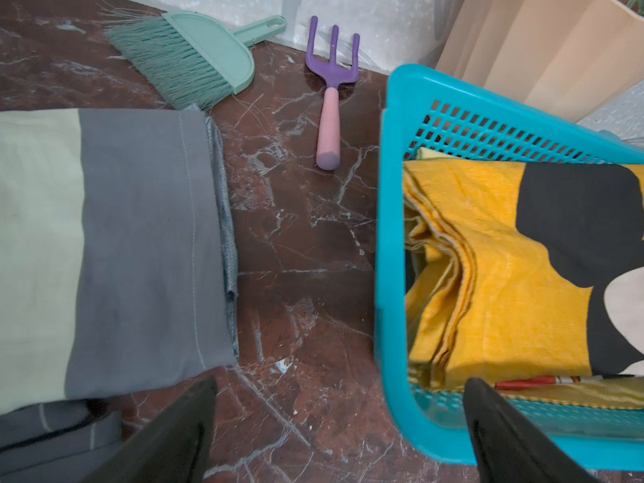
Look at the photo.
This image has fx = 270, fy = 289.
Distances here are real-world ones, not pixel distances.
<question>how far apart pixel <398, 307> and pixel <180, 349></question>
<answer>14.8 cm</answer>
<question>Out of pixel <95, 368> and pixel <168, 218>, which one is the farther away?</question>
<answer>pixel <168, 218></answer>
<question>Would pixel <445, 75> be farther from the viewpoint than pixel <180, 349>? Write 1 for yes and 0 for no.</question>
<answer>1</answer>
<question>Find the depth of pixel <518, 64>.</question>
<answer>23.9 cm</answer>
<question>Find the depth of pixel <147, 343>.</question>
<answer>18.8 cm</answer>
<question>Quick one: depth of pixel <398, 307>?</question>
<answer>14.6 cm</answer>
